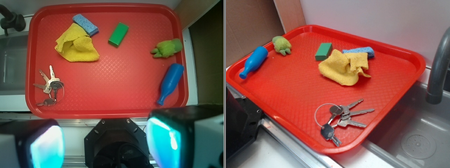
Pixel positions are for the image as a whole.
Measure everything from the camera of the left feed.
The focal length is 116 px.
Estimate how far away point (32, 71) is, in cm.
28.7
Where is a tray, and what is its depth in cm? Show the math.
Position in the image: (115, 84)
Edge pixels: (26, 61), (184, 59)
Apparent span = sqrt((184 - 26)^2 + (61 - 59)^2) = 158 px
Real span ≈ 40.7 cm
Distance = focal length * real span / apparent span = 116 * 40.7 / 158 = 29.9 cm
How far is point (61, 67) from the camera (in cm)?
29.5
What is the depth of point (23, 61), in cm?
30.3
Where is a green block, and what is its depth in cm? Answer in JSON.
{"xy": [118, 33], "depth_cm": 29.3}
